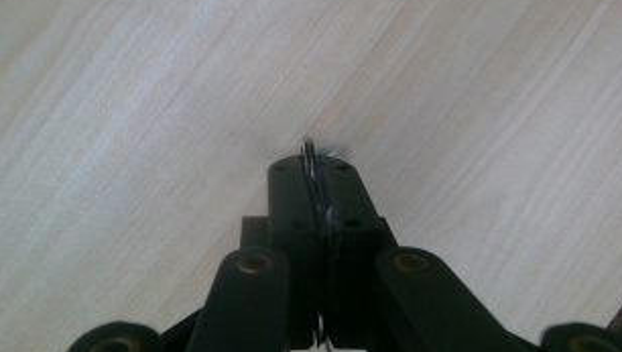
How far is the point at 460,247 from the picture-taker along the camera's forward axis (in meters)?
0.178

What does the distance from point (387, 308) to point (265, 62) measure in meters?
0.111

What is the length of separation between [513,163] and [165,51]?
13.8 centimetres

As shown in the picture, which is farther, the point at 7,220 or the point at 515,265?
the point at 515,265

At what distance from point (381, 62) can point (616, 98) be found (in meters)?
0.098

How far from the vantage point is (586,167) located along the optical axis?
18.5 centimetres

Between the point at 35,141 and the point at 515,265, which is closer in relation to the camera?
the point at 35,141

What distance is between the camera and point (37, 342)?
0.152m

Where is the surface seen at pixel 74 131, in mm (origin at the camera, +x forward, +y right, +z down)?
(147, -83, -16)

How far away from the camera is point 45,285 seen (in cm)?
15.0

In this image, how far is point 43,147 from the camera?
145mm

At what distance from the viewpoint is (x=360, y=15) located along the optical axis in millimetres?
163

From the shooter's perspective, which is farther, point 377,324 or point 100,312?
point 100,312

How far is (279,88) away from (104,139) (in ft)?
0.213

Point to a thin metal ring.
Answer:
(314, 184)

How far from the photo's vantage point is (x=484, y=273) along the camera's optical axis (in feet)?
0.592

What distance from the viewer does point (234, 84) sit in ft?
0.512

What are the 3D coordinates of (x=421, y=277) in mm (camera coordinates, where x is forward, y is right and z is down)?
(72, 17, 16)
